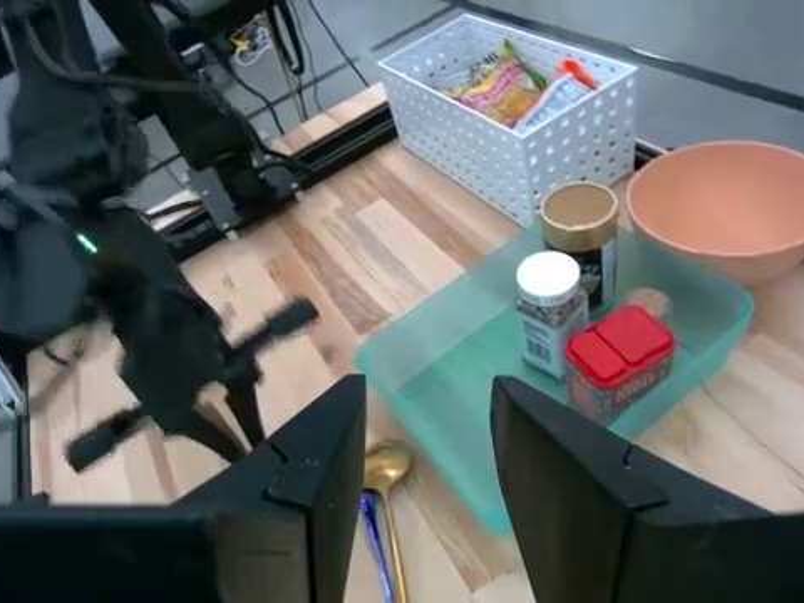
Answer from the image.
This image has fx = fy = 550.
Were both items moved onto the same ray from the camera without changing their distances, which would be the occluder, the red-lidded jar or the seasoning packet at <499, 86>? The red-lidded jar.
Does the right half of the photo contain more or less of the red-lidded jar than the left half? More.
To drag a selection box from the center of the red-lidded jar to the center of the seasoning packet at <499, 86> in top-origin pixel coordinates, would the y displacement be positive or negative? Negative.
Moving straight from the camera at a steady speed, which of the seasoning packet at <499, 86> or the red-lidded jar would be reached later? The seasoning packet.
